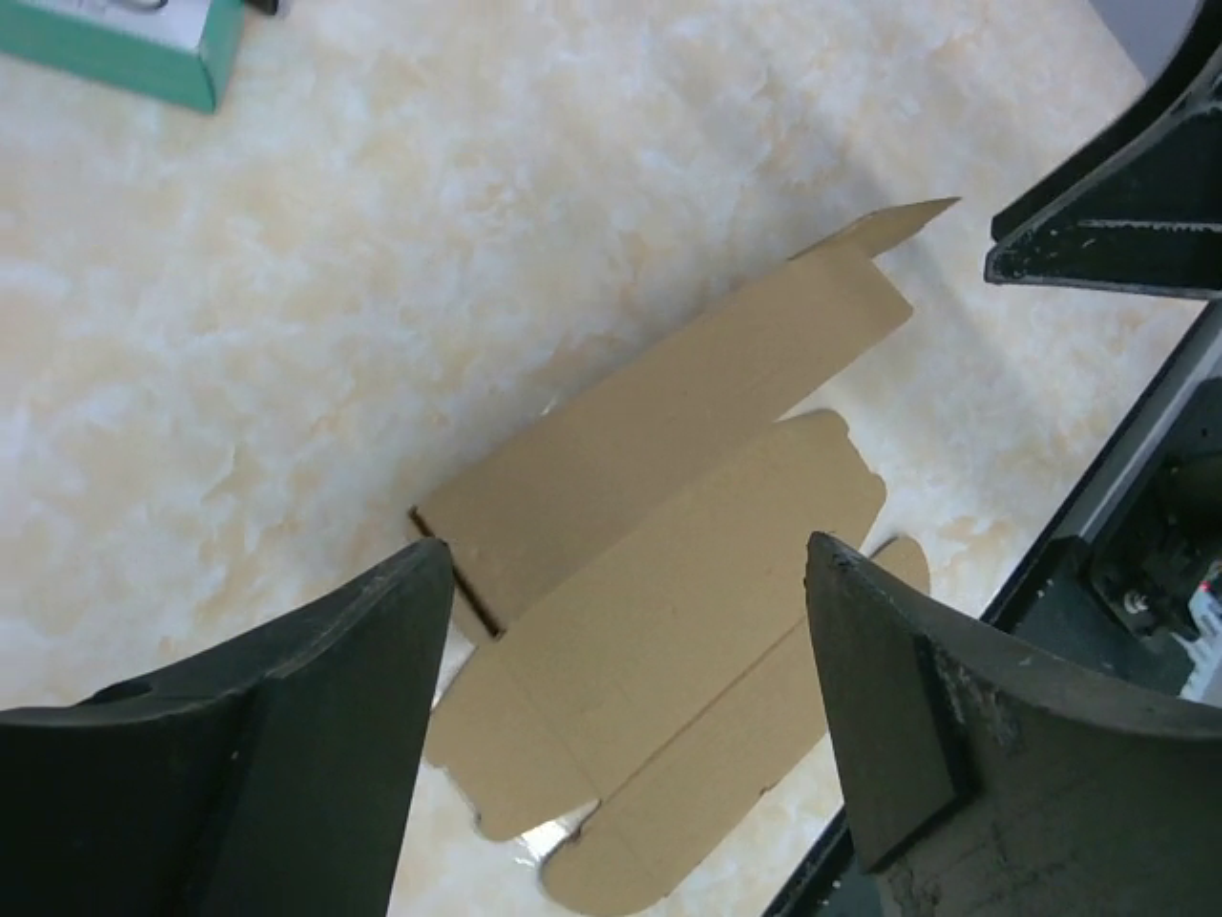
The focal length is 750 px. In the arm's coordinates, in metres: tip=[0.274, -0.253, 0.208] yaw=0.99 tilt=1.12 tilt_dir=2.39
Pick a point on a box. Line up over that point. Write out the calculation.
Box: at (167, 48)
Going straight down, the gripper lands at: (528, 583)
Gap right in the image ≈ -0.138 m
Gap up in the image ≈ 0.203 m
Image right, in the arm's axes = (cos(yaw), sin(yaw)) = (cos(0.99), sin(0.99)) = (0.549, 0.836)
Image up, in the arm's axes = (-sin(yaw), cos(yaw)) = (-0.836, 0.549)
Move = gap right * image right + gap up * image up = -0.138 * (0.549, 0.836) + 0.203 * (-0.836, 0.549) = (-0.245, -0.004) m
Target = tip + move = (0.274, -0.253) + (-0.245, -0.004) = (0.029, -0.257) m
Length of the move = sqrt((-0.245)^2 + (-0.004)^2) = 0.245 m
Lined up to begin with (within 0.02 m)? 0.245 >= 0.02, so no
